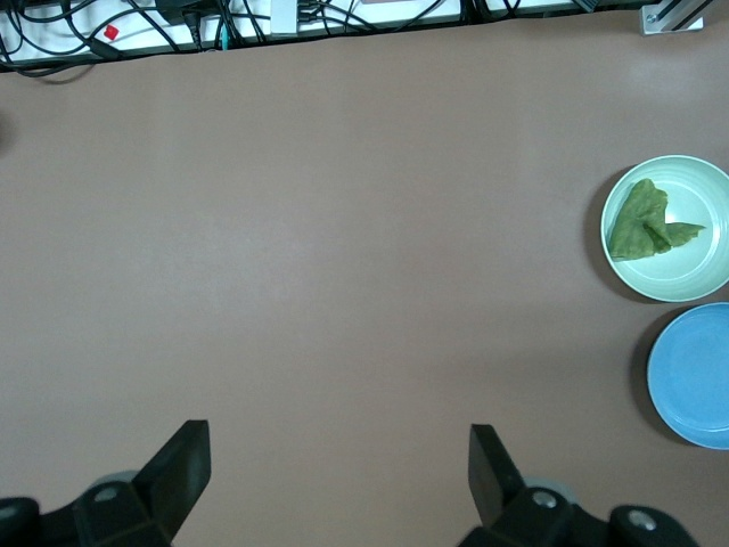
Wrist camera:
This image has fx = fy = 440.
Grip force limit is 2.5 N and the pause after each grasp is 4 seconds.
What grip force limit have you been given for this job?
2.5 N
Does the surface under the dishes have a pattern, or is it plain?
Plain, with no obvious pattern
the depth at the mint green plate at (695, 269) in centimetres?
61.1
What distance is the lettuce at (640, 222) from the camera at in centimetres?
60.0
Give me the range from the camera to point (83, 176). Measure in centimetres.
64.4
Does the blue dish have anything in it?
No, the part of the blue dish in view looks empty.
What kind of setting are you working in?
You are over a plain, brownish-grey surface, with a tangle of black cables along its far edge.
